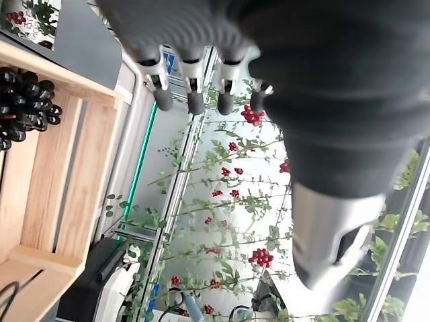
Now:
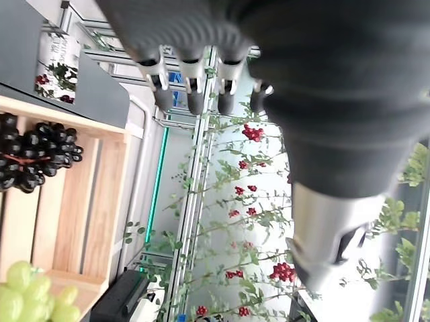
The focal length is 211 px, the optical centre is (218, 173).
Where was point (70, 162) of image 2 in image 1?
[44, 124]
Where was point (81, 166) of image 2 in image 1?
[58, 131]
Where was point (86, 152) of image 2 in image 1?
[65, 114]
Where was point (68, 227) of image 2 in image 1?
[40, 200]
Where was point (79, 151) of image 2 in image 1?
[57, 112]
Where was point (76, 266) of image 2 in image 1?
[48, 244]
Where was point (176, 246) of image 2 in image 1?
[160, 225]
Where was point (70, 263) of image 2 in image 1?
[41, 241]
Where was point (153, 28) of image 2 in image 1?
on the gripper
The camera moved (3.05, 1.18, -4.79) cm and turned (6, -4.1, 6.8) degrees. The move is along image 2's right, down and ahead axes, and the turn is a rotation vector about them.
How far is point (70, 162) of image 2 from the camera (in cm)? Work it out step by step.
In image 1: (44, 124)
Lens distortion: small
With the camera's turn undone = (44, 124) rotated by (-6, 4.1, -6.8) degrees = (67, 167)
Parallax in y = 167 − 162 = 5 px, too small to triangulate
Depth by eye ≈ 35.4 cm
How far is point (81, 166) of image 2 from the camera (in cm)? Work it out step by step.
In image 1: (58, 131)
Lens distortion: small
With the camera's turn undone = (58, 131) rotated by (-6, 4.1, -6.8) degrees = (80, 172)
Parallax in y = 172 − 166 = 6 px, too small to triangulate
Depth by eye ≈ 41.3 cm
